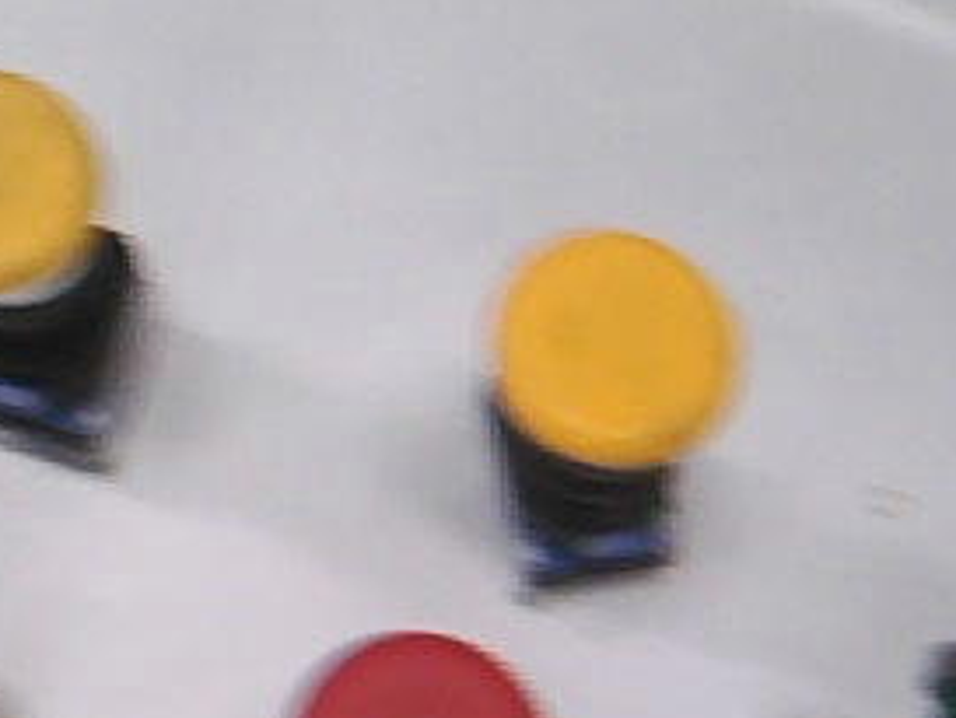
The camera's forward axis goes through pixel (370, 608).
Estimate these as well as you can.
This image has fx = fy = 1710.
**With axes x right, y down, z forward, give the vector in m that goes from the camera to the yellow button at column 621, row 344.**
0.038, -0.040, 0.260

